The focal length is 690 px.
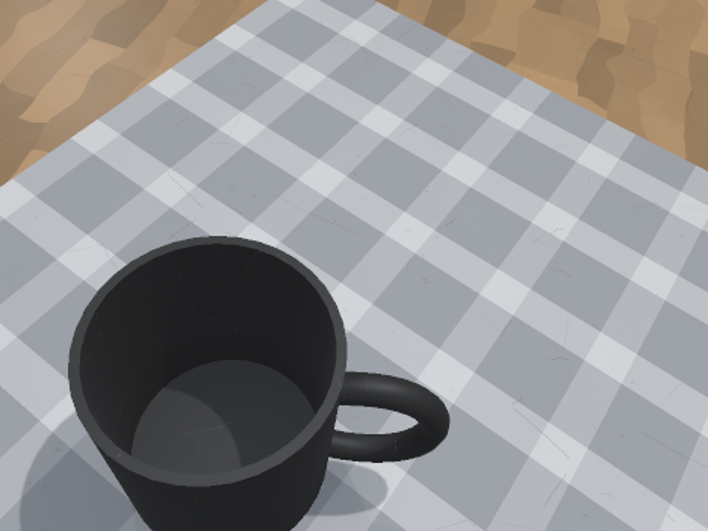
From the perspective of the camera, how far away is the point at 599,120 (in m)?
0.387

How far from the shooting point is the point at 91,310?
0.643ft

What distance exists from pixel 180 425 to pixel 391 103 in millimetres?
208

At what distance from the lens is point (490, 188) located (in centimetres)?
35.1

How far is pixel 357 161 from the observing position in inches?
13.89

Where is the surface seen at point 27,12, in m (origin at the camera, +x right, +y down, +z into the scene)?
(-0.192, -0.149, 0.396)

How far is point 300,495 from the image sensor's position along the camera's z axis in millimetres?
222

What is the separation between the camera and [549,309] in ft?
1.031

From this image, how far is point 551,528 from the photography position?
26.1 centimetres

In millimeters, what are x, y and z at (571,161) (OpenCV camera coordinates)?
(116, -56, 367)

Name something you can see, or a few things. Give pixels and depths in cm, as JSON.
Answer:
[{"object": "mug", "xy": [229, 392], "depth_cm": 27.4}]

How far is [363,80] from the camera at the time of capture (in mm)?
387
